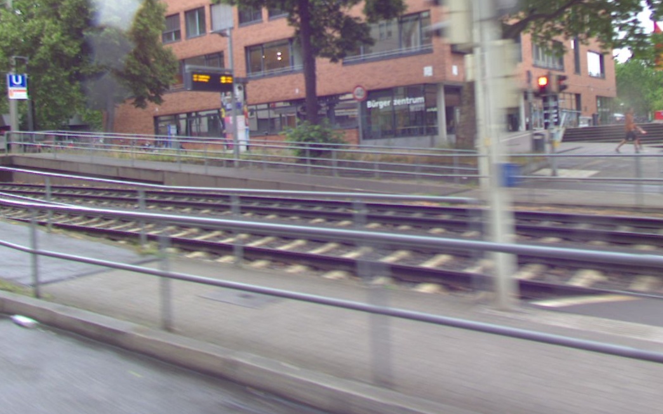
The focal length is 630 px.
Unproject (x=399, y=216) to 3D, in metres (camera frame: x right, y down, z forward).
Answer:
(1.36, 0.18, 12.75)

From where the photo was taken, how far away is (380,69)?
3439cm

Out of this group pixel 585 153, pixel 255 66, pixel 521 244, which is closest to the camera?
pixel 521 244

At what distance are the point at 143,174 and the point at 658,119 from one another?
90.4 feet

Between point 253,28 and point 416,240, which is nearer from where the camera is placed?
point 416,240

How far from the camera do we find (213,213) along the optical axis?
14.2 m

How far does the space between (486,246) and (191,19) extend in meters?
40.2

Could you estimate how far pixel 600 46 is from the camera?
2378 centimetres

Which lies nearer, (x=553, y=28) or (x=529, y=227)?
(x=529, y=227)

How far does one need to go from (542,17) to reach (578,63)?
1286 inches

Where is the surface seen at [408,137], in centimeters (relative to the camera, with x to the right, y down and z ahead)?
(418, -365, 3394)

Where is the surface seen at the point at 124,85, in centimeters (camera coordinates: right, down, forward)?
(-1094, -630, 3357)

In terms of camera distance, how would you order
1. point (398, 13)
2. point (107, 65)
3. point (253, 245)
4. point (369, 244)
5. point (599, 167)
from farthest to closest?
point (107, 65)
point (398, 13)
point (599, 167)
point (253, 245)
point (369, 244)

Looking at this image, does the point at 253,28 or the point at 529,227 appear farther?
the point at 253,28

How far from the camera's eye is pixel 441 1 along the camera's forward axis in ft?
17.5

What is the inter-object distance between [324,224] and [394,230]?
162cm

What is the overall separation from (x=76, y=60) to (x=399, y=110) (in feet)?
61.4

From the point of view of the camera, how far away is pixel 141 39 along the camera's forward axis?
34.0 m

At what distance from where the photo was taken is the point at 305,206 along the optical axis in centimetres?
1457

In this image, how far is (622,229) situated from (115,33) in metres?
28.2

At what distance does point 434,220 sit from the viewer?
12.1 metres

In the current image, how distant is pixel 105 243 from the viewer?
9.36 meters

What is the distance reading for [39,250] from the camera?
9.04 m
